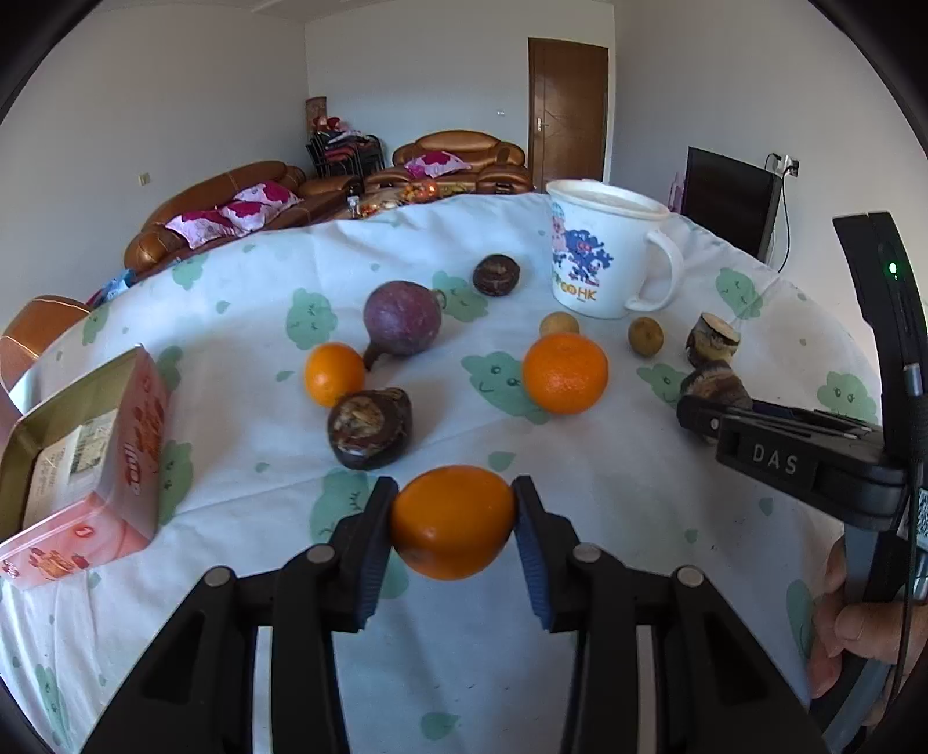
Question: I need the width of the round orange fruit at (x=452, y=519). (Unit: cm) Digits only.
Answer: 3.6

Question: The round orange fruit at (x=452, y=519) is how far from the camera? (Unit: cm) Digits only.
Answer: 9.2

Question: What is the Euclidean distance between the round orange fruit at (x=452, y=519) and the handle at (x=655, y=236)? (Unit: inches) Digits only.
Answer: 9.2

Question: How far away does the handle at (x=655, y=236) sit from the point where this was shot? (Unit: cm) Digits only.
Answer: 20.4

